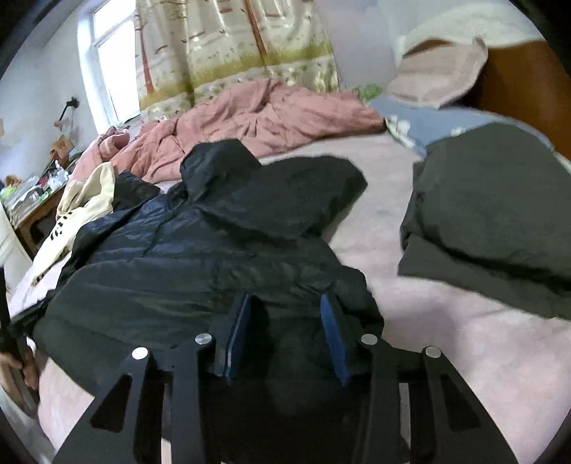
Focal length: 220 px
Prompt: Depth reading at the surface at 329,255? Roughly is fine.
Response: 18 cm

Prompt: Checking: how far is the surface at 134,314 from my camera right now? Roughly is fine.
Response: 18 cm

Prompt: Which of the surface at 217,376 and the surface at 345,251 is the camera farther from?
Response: The surface at 345,251

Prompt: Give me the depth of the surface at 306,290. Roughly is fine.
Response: 16 cm

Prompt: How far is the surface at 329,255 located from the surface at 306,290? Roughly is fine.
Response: 4 cm

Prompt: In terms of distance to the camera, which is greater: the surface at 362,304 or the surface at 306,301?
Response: The surface at 306,301

